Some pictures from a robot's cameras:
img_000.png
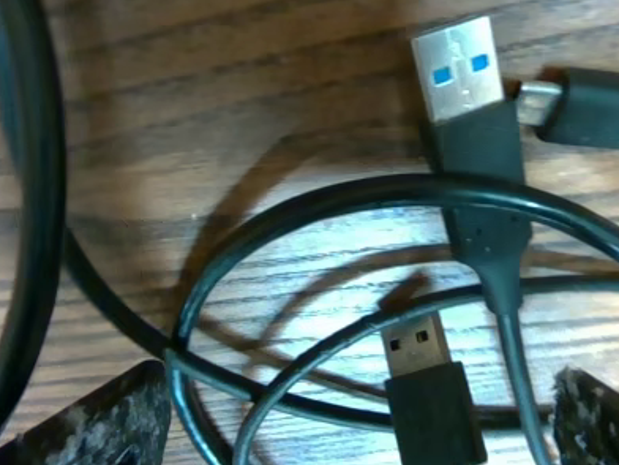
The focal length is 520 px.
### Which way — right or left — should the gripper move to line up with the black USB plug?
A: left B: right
B

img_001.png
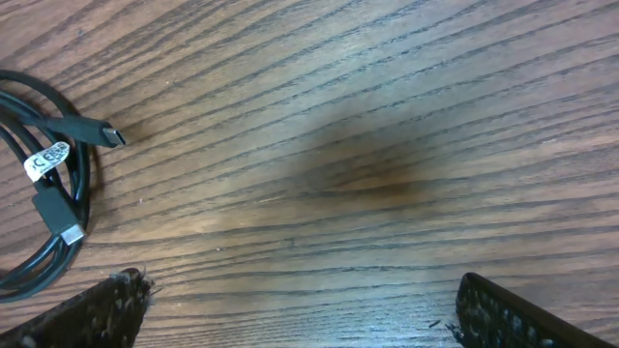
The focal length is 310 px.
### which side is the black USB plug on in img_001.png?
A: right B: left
B

